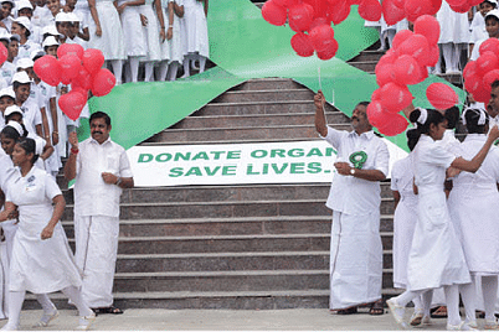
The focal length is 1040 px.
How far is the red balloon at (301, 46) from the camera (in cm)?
847.7
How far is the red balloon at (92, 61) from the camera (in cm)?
832.8
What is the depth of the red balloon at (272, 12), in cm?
837.5
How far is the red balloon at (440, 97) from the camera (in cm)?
760.9
